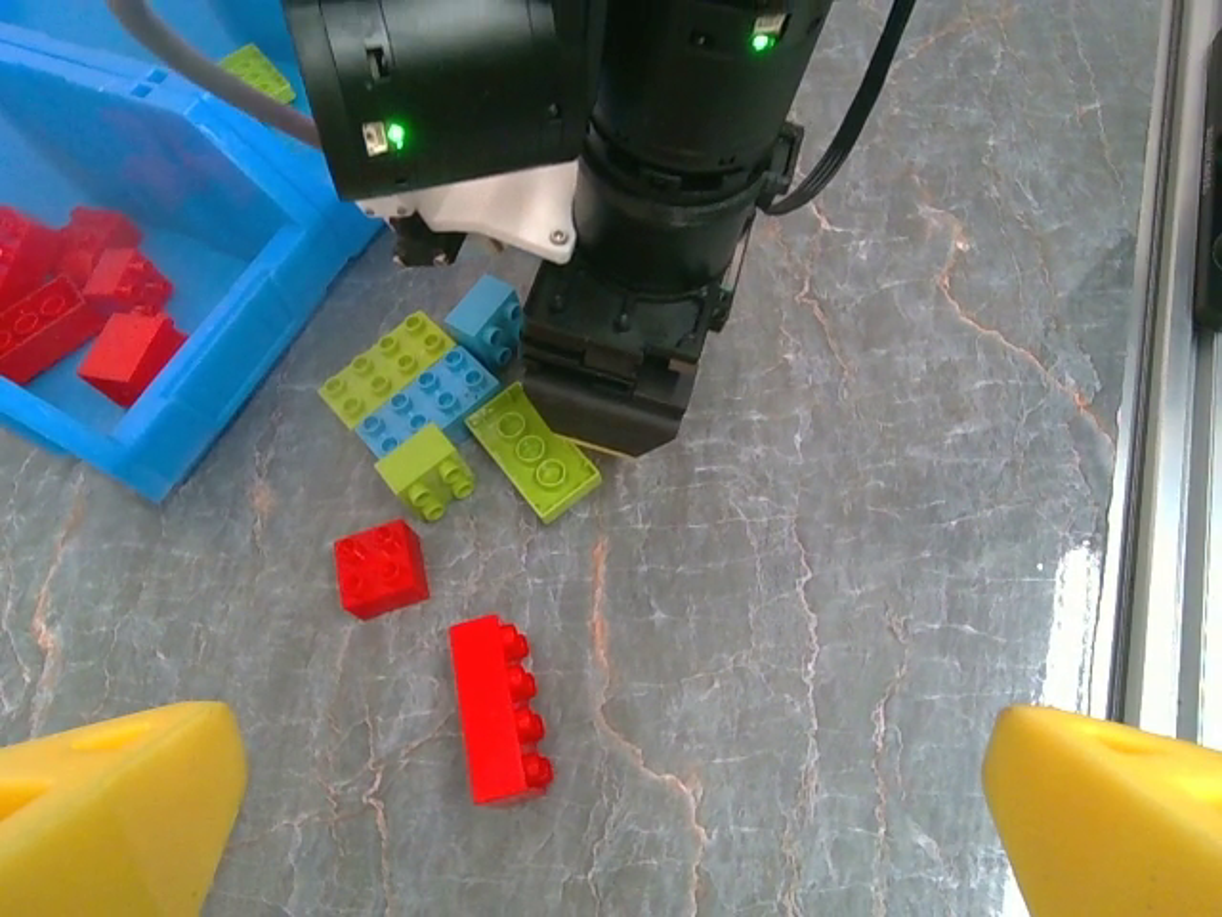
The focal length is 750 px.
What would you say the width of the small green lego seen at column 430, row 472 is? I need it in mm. It measures about 30 millimetres.
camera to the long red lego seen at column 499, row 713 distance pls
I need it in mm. Roughly 265 millimetres.
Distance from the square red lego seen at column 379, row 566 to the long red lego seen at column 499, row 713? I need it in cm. I'd say 8.5 centimetres.
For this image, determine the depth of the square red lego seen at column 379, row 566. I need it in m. 0.309 metres, roughly.
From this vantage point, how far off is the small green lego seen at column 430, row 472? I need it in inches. The depth is 12.4 inches.
